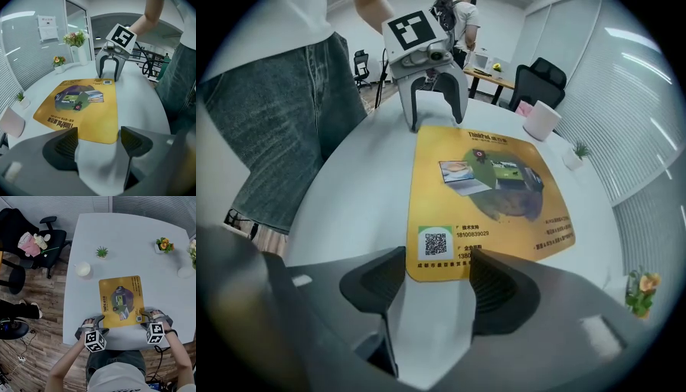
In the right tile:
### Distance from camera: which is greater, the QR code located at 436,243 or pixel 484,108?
Pixel 484,108

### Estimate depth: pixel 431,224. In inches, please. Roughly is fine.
5 inches

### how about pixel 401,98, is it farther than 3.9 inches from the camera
Yes

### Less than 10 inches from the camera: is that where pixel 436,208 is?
Yes

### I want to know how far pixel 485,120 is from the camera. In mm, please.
254 millimetres

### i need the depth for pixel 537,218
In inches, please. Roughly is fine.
5 inches

